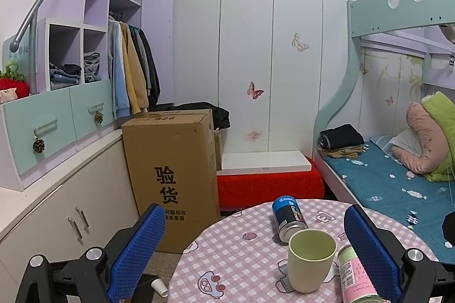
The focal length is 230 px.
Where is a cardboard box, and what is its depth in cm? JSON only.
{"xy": [171, 177], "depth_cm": 111.7}
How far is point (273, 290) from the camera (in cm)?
35.4
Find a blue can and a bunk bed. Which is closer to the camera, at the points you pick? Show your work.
Blue can: at (288, 219), depth ≈ 46.7 cm
Bunk bed: at (425, 177), depth ≈ 126.6 cm
Comparison: 46.7 < 126.6
Closer to the camera: blue can
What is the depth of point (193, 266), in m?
0.404
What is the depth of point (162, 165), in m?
1.090
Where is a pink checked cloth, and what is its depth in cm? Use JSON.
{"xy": [234, 261], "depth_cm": 42.7}
